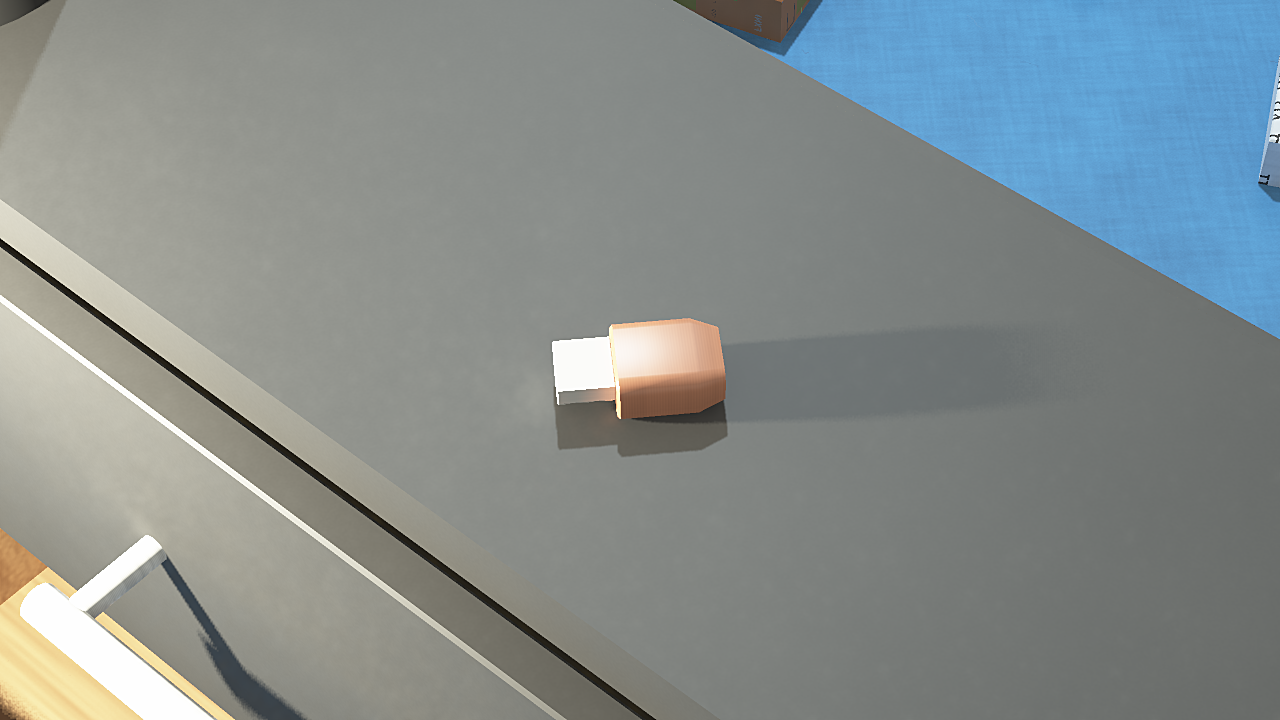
Prompt: Please tell me the depth of the plug at (644,368) as seen from the camera.
Response: 50.5 cm.

Prompt: Estimate depth: the spot at pixel (46,569).
Response: 86.1 cm.

Prompt: Is it the spot at pixel (1080,582) or the spot at pixel (75,679) that's farther from the camera?
Response: The spot at pixel (75,679).

Prompt: From where this photo was taken, how far away is the spot at pixel (624,717)?
Response: 48.6 cm.

Prompt: What distance is the spot at pixel (790,23) from the camera at?
Response: 107.1 cm.

Prompt: Distance of the spot at pixel (1102,20) from the lens?
Response: 107.5 cm.

Prompt: Estimate how far from the lens the spot at pixel (38,656) is.
Response: 83.7 cm.

